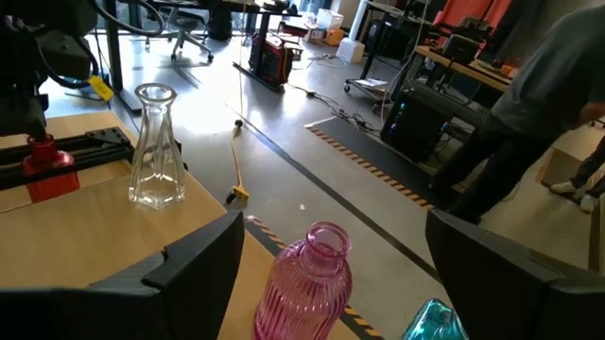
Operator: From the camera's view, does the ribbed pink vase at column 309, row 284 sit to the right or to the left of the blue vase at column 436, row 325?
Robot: left
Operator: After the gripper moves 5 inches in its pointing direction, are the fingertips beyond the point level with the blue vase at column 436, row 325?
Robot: yes
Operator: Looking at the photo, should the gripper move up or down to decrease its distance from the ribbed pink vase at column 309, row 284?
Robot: down
